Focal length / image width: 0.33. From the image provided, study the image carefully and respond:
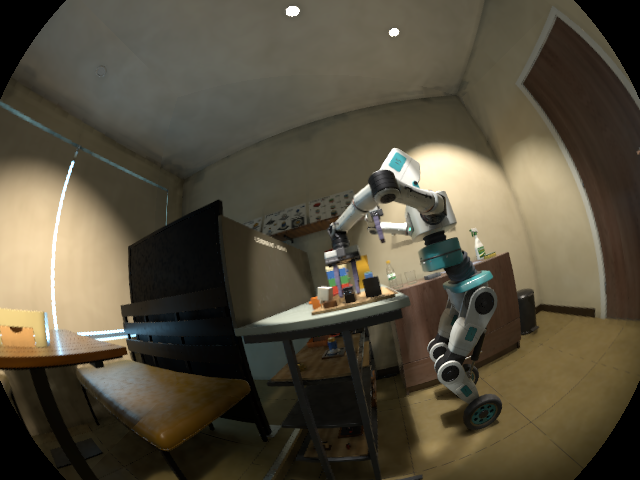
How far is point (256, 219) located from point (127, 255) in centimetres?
140.9

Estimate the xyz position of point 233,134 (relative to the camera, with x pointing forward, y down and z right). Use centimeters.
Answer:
(202.4, -118.5, -97.1)

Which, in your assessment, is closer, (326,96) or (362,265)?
(362,265)

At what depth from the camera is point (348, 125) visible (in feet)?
6.721

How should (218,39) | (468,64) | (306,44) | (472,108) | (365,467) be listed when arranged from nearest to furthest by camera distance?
(365,467) < (218,39) < (306,44) < (468,64) < (472,108)

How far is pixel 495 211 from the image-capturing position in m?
1.555

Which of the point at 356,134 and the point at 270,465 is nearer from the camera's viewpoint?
the point at 270,465

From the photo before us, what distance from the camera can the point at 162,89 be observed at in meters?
1.123

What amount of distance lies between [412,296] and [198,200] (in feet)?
8.357

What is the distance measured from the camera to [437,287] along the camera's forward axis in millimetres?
1211

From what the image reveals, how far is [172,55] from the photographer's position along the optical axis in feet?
2.867

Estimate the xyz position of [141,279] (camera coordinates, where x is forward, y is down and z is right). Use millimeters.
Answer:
(1232, 314, -1420)

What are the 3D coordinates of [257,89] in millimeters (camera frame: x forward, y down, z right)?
(1538, -1388, -576)

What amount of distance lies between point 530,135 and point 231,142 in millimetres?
3102

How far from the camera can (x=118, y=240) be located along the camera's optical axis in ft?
4.440

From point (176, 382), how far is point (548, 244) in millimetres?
2963

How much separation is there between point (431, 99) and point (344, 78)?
1.157m

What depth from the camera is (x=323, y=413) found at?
62.4 centimetres

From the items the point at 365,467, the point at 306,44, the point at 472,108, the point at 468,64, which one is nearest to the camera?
the point at 365,467

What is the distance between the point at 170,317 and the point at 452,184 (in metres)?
2.584

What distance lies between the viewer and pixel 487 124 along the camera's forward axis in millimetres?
1546

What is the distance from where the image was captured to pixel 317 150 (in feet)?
6.784
